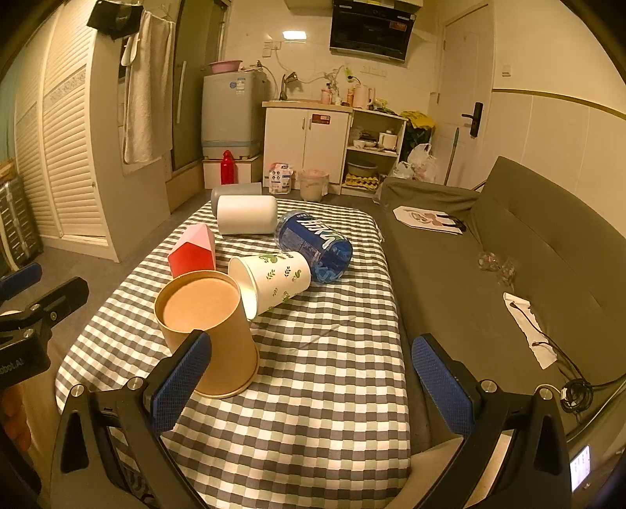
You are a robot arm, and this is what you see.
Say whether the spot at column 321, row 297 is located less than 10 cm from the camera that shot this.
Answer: no
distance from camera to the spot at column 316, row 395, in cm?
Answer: The depth is 19.5 cm.
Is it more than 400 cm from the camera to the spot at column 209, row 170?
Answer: no
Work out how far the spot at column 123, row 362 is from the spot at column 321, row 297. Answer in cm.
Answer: About 25.4 cm, straight-line.
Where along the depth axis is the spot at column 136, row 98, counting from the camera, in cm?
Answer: About 80.0 cm.
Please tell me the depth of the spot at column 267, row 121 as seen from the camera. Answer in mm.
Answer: 1742 mm from the camera.
